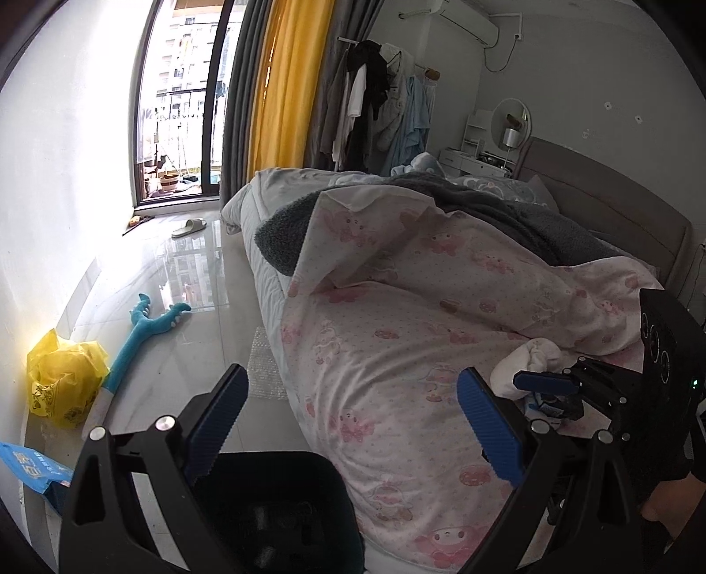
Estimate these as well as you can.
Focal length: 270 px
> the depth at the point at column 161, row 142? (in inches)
~79.0 in
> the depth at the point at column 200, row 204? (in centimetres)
~177.3 cm
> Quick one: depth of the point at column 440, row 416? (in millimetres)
~236 mm
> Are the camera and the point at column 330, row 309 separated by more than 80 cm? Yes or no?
no
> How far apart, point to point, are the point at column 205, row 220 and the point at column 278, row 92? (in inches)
~39.6 in
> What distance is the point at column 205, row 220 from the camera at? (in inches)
~64.7 in
